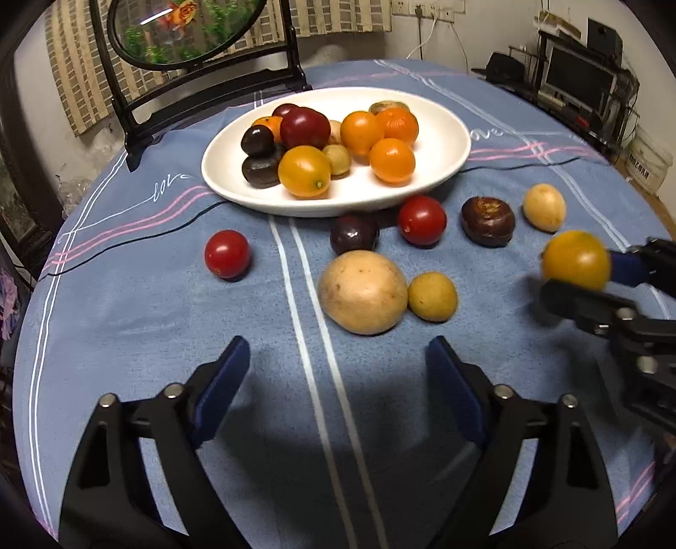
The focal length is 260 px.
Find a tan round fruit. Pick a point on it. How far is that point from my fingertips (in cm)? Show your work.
Where the fingertips would meet: at (337, 335), depth: about 13.1 cm
Tan round fruit: at (362, 292), depth: about 11.6 cm
Ahead = object depth - fingertip depth = 11.6 - 13.1 = -1.5 cm
Right of the fingertips: about 1.1 cm
Down from the fingertips: about -2.4 cm
Distance = sqrt(ahead^2 + right^2 + down^2) = sqrt((-1.5)^2 + 1.1^2 + (-2.4)^2) = 3.0 cm
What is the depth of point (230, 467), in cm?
9.1
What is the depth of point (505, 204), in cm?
15.4
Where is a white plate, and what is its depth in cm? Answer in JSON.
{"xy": [442, 145], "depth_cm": 21.5}
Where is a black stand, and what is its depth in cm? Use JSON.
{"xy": [139, 134], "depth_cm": 34.0}
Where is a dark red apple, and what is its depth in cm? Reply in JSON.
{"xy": [303, 126], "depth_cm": 17.7}
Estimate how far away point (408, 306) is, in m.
0.139
